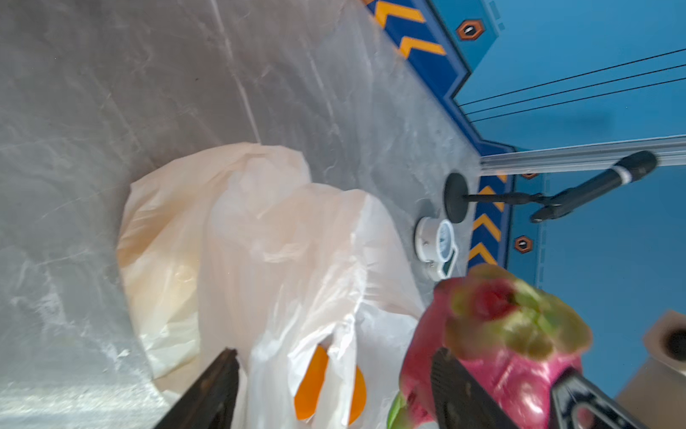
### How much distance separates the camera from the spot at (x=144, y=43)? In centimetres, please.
24.9 cm.

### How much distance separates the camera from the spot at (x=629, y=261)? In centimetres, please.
63.1 cm.

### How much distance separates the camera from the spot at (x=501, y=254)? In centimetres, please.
79.9 cm.

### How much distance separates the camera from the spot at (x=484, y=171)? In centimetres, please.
87.8 cm.

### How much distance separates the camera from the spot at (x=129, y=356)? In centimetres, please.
25.4 cm.

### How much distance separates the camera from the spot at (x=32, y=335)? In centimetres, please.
21.1 cm.

